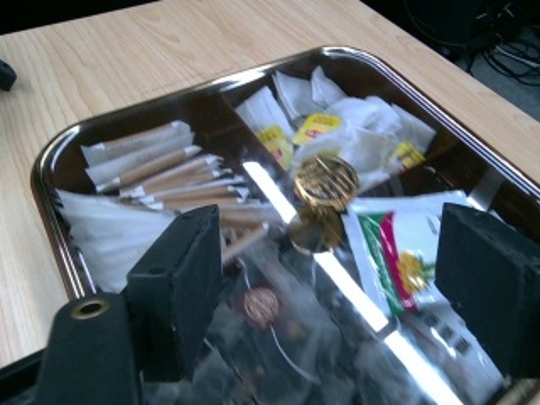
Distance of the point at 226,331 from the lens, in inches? about 6.7 in
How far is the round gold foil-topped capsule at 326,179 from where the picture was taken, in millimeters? about 184 mm
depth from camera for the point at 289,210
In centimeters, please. about 21.2 cm
